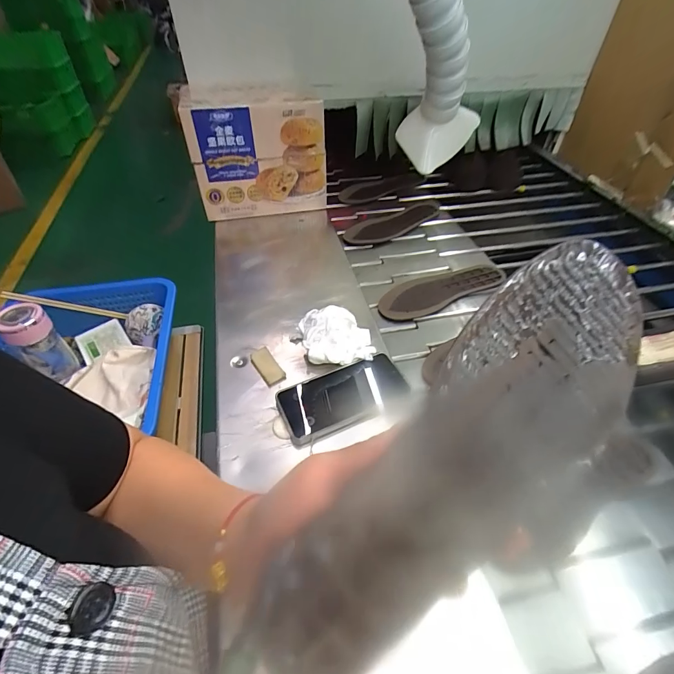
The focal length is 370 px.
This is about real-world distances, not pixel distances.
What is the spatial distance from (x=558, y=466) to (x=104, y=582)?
0.703 feet

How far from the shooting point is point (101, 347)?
71.9 cm

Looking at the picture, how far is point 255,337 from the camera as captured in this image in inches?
22.19

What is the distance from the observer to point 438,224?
892 mm

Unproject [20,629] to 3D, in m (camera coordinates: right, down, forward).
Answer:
(-0.123, 0.114, 0.143)

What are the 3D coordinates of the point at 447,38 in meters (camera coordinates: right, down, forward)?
(0.185, -0.499, 0.617)

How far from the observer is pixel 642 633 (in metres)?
0.357

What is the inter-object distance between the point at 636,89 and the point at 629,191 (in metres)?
0.356

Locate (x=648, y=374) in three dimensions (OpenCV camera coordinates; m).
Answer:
(0.457, 0.055, 0.541)

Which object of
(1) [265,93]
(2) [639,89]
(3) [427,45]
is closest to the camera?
(3) [427,45]

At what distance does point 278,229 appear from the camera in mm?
826

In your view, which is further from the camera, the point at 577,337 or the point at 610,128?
the point at 610,128

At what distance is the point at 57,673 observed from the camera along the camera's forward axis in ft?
0.480

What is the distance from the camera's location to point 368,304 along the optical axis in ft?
2.192

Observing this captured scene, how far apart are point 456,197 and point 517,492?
0.977 m

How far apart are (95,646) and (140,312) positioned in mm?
647

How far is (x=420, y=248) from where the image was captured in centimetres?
82.7

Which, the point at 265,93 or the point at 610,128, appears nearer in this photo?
the point at 265,93

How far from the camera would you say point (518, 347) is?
0.580 feet

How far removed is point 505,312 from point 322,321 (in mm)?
370

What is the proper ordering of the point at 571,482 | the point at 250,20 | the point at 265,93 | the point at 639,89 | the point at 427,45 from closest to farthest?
the point at 571,482 < the point at 250,20 < the point at 427,45 < the point at 265,93 < the point at 639,89

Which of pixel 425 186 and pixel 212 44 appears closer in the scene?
pixel 212 44
